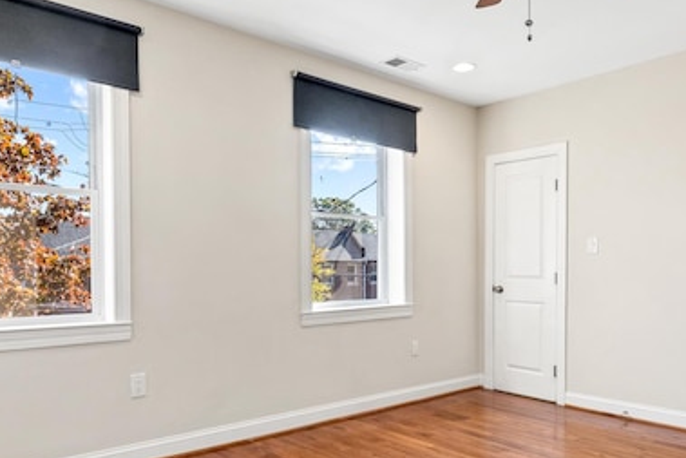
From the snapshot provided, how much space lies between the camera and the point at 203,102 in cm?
339

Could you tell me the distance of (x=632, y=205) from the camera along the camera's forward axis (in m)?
3.87

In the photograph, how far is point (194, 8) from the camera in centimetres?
328

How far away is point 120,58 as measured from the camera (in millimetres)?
3079

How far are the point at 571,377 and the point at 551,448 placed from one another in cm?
113

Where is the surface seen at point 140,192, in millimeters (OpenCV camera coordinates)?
(-1127, -191, 3106)

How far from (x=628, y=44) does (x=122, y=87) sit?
10.5ft

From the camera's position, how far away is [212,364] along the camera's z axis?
3294 mm

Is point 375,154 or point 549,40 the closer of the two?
point 549,40

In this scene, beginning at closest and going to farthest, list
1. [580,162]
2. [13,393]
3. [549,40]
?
[13,393] < [549,40] < [580,162]

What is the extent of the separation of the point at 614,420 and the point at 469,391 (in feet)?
4.24

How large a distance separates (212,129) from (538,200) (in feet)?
8.90

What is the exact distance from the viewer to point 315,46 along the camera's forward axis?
12.4 ft

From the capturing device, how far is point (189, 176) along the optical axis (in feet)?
10.8

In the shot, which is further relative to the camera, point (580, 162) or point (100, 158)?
point (580, 162)

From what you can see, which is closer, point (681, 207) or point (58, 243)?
point (58, 243)

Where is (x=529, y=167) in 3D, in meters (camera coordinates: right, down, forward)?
(1.62, -0.52, 4.59)

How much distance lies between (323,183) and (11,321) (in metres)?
2.15

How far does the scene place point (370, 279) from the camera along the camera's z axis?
4337mm

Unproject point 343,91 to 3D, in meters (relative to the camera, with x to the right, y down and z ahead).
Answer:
(0.01, -1.00, 4.04)

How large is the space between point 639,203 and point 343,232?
87.4 inches

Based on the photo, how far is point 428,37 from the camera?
3.56 m

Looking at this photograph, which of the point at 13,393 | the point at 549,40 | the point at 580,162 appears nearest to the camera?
the point at 13,393
